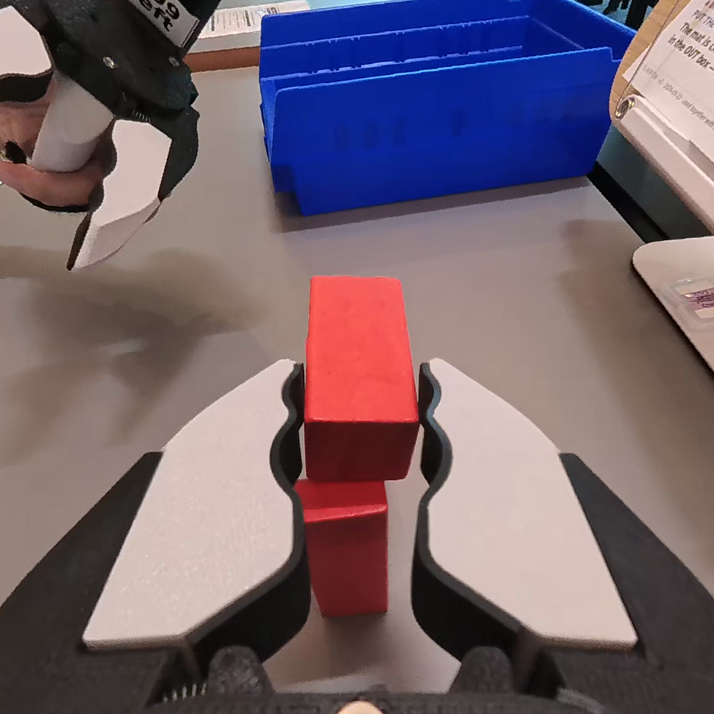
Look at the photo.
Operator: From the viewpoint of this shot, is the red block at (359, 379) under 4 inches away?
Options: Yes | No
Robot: No
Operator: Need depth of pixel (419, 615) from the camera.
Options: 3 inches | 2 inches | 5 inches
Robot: 3 inches
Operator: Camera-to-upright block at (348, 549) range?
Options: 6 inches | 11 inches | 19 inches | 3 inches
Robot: 6 inches
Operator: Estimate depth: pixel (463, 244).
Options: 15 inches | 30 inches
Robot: 15 inches
